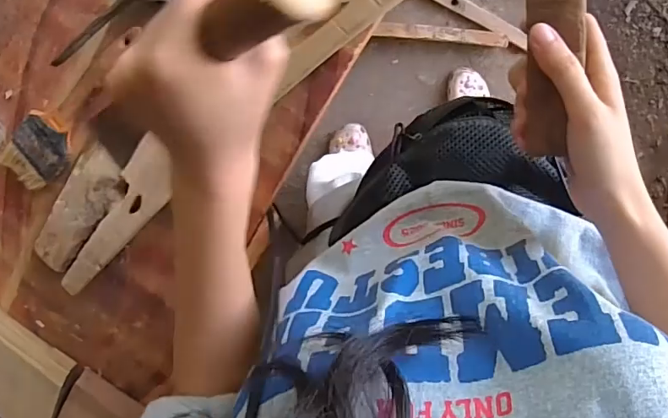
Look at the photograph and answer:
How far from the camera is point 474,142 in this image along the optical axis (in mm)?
373

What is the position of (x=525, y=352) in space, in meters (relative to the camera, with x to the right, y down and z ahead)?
(0.087, 0.063, 0.216)

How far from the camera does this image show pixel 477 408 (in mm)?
208

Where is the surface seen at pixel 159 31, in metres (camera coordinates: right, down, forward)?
(-0.072, -0.076, 0.199)

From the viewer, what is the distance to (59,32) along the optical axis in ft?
1.248

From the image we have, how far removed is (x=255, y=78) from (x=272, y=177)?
0.170 m

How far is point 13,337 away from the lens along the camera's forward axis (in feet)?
1.407

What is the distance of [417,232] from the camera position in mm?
351

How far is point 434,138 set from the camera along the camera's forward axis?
0.385 m

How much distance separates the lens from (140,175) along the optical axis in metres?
0.384

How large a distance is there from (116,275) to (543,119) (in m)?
0.369

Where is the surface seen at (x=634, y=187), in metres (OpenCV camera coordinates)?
(0.170, -0.017, 0.261)

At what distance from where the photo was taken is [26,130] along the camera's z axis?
388 mm

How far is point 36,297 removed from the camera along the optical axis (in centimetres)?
45.0
